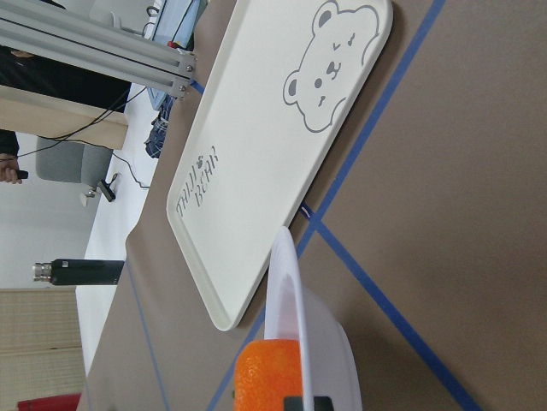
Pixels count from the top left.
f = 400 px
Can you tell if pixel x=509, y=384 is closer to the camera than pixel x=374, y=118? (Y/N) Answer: Y
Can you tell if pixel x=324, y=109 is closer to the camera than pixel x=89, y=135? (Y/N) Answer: Y
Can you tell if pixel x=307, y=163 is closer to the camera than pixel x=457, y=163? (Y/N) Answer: N
